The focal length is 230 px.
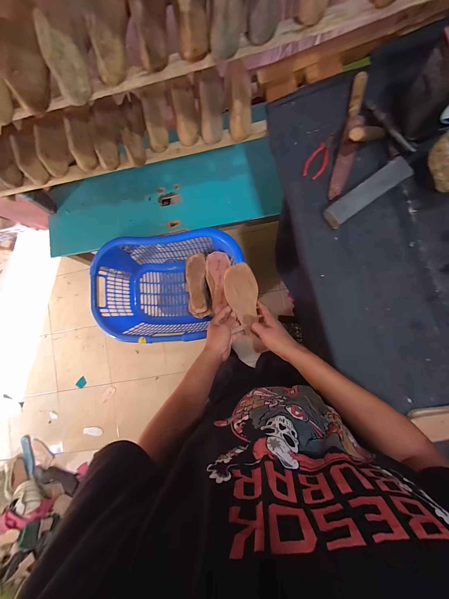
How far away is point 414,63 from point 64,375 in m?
2.19

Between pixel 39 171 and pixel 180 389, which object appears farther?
pixel 39 171

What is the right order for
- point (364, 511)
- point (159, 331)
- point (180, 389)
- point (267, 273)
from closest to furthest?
point (364, 511), point (180, 389), point (159, 331), point (267, 273)

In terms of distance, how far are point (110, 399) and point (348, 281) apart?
160.1 centimetres

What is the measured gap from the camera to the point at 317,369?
1.445 ft

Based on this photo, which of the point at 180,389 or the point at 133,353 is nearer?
the point at 180,389

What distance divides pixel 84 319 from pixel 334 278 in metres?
1.70

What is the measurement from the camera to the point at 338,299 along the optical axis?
21.22 inches

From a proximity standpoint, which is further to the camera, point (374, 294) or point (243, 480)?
point (374, 294)

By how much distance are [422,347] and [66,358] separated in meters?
1.94

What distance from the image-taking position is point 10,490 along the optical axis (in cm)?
151.2

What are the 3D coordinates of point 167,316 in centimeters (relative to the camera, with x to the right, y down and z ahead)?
(-27.7, 8.1, 111.5)

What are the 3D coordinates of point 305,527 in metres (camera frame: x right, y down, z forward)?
(0.066, 0.185, 0.187)

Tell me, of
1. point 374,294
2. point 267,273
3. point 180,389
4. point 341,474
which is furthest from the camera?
point 267,273

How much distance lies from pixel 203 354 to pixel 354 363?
333 mm

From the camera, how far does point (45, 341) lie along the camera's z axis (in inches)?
62.89

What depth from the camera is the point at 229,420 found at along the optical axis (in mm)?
369

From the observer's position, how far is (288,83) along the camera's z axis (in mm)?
591

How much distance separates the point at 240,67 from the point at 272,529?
858 mm

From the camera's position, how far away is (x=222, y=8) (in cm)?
36.5

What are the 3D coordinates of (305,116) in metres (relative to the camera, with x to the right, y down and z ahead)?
(0.203, -0.457, 0.576)

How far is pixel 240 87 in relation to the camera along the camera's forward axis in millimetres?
569

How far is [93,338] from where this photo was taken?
1.60 meters
